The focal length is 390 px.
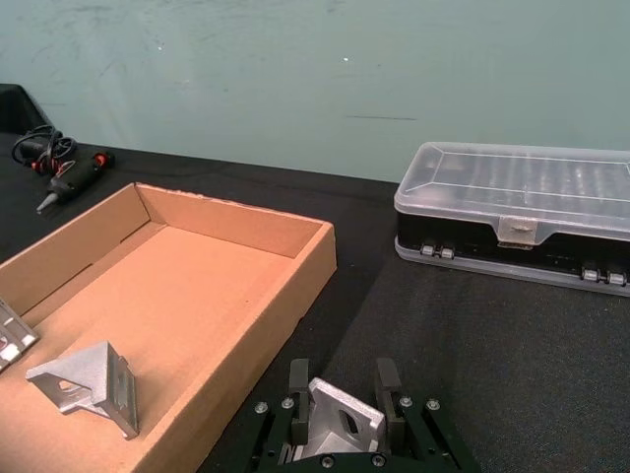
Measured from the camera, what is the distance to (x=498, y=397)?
190mm

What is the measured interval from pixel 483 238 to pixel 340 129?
48.3 centimetres

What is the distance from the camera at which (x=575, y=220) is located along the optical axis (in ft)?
0.708

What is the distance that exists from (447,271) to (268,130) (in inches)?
22.84

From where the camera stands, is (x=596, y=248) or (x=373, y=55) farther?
(x=373, y=55)

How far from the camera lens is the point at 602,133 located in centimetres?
49.6

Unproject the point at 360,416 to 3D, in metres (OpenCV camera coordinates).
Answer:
(0.017, 0.065, 0.141)

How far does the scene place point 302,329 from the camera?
0.241 metres

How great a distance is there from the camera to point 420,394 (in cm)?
19.7

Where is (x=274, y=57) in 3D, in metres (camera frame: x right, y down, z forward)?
(-0.069, -0.307, 0.660)

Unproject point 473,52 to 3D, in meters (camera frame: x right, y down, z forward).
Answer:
(0.212, -0.245, 0.511)

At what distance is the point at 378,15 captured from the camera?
0.540m

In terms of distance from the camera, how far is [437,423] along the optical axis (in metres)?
0.126

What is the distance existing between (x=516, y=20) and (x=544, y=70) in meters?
0.072

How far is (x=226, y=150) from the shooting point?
0.854m

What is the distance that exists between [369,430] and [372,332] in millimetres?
93

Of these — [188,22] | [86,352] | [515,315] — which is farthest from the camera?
[188,22]

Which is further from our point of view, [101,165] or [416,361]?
[101,165]

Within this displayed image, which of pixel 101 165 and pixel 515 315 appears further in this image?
pixel 101 165

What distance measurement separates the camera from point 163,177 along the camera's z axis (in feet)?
1.457

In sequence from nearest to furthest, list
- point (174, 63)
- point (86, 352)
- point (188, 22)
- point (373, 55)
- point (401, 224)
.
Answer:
point (86, 352) → point (401, 224) → point (373, 55) → point (188, 22) → point (174, 63)

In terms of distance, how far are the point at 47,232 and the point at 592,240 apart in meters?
0.450

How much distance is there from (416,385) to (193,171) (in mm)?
344
